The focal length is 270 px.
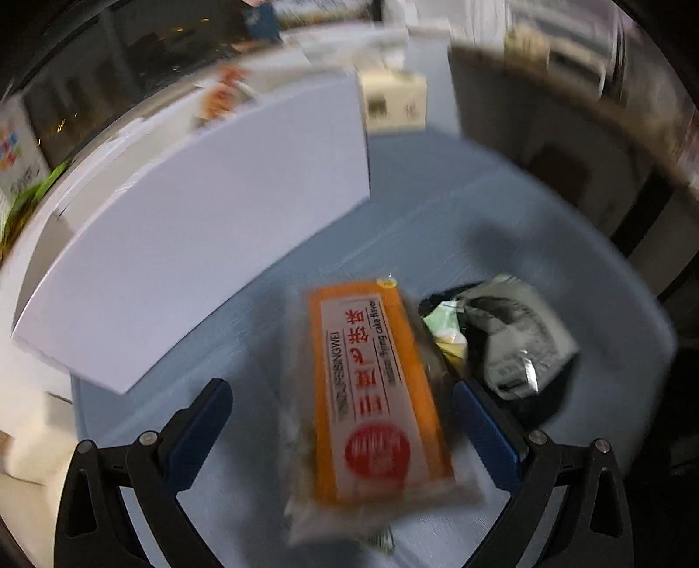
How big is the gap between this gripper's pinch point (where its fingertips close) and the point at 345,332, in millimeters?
21

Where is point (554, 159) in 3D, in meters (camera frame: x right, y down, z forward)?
(0.902, -0.612, 0.761)

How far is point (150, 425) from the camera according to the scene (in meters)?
0.147

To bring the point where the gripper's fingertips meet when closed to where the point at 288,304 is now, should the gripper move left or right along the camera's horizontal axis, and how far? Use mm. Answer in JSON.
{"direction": "left", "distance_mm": 39}

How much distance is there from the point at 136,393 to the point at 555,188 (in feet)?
4.546

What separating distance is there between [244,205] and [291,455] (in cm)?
15.3

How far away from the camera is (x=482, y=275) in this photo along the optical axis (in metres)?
0.176

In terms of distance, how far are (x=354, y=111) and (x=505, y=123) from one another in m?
0.871

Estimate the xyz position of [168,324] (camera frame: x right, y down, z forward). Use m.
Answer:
(-0.127, 0.016, 0.165)

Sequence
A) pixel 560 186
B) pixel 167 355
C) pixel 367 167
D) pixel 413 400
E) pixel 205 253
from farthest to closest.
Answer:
pixel 560 186 > pixel 367 167 > pixel 167 355 > pixel 205 253 > pixel 413 400

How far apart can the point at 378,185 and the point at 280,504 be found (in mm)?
264

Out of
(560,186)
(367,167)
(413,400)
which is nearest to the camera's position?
(413,400)

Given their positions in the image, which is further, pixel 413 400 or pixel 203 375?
pixel 203 375

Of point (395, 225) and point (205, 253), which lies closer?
point (205, 253)

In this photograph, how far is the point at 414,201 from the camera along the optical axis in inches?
8.63

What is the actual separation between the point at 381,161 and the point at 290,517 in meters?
0.315

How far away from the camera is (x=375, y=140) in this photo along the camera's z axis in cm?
28.2

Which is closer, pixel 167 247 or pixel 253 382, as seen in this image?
pixel 167 247

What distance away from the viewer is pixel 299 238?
20.7cm

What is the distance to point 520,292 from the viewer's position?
11.6 cm

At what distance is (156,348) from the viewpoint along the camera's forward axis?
167 mm

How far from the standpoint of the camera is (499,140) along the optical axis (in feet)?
2.276

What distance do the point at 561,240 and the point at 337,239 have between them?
0.677 feet

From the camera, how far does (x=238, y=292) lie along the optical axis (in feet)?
0.635

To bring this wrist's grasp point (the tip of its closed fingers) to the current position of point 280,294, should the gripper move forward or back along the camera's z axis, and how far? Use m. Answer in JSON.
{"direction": "forward", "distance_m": 0.058}

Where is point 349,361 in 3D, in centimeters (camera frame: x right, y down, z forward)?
(0.2, 2.8, 12.6)

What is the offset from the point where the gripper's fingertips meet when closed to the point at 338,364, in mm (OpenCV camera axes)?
(-3, -5, -4)
